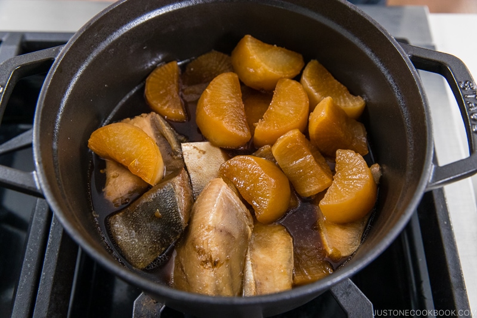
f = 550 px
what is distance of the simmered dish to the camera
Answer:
Looks like 40.3 centimeters.
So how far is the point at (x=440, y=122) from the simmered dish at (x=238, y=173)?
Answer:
About 22.0 centimeters.
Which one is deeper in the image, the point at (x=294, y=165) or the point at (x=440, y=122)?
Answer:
That would be the point at (x=440, y=122).
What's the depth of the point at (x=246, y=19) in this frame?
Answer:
45.8 centimeters from the camera.
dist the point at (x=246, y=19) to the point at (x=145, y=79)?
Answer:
Somewhere around 10.1 centimeters.
